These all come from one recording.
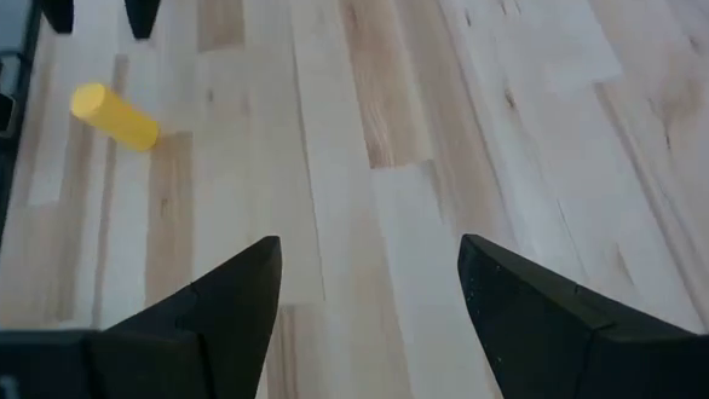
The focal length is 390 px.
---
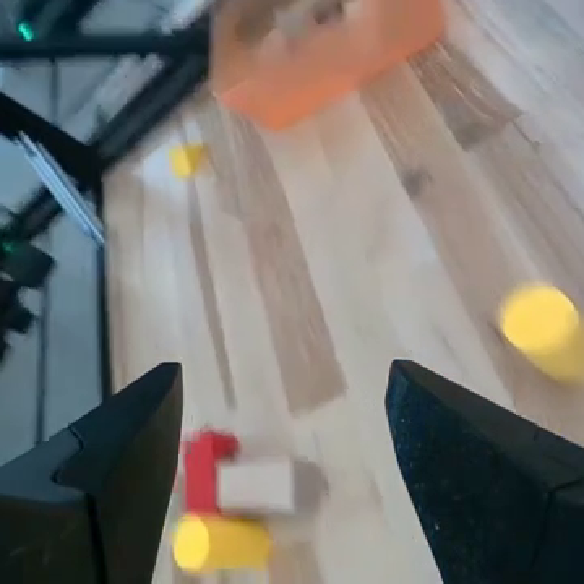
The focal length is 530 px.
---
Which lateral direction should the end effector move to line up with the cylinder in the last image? right
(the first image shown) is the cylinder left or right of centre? left
